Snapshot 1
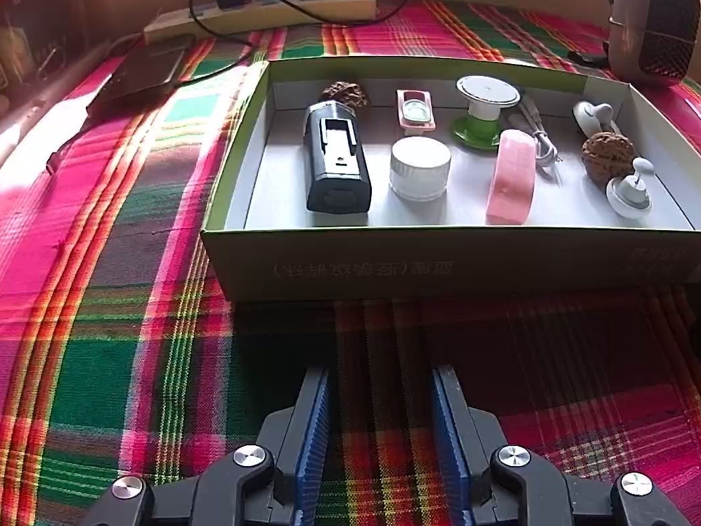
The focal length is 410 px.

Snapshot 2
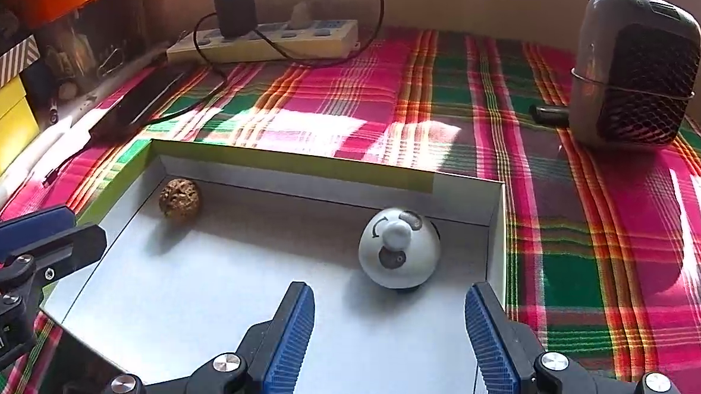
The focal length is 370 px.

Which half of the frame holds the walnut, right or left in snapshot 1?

right

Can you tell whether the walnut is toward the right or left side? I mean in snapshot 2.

left

